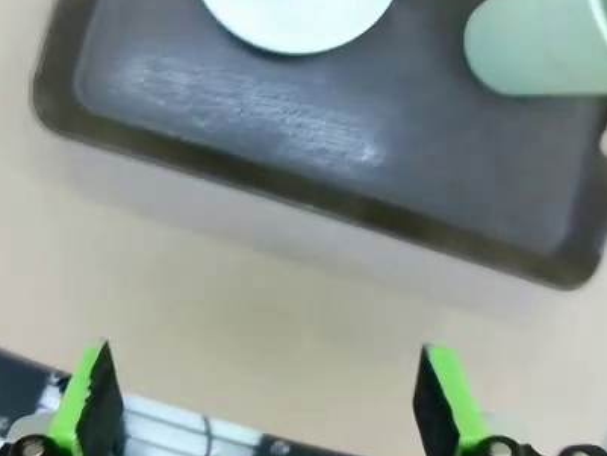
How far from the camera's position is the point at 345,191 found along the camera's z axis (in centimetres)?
34.2

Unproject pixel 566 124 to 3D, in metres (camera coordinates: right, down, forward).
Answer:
(0.188, -0.071, 0.354)

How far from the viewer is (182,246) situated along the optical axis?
343 mm

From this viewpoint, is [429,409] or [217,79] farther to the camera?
[217,79]

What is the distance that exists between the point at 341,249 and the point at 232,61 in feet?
0.451

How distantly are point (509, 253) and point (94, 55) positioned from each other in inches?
11.86

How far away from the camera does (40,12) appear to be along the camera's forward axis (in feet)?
1.016

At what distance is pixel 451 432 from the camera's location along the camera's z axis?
114mm

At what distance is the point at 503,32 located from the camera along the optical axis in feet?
0.891

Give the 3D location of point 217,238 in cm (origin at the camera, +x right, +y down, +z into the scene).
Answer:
(-5.5, 0.7, 34.4)

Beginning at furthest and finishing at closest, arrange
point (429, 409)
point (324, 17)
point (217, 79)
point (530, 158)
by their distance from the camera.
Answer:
point (530, 158)
point (217, 79)
point (324, 17)
point (429, 409)

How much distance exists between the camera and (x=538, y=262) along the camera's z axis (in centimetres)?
35.7

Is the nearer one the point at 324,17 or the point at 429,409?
the point at 429,409

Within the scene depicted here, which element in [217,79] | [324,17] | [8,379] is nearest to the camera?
[324,17]

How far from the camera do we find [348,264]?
0.356 meters

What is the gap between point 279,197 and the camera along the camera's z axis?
0.320m

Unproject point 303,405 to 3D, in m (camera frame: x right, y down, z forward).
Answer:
(0.001, 0.123, 0.367)

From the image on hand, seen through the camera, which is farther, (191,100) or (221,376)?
(221,376)

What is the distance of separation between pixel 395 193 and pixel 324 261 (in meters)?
0.063

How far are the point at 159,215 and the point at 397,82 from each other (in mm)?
173

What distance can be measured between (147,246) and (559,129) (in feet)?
0.958

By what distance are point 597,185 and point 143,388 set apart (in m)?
0.349

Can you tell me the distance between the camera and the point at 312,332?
360 millimetres
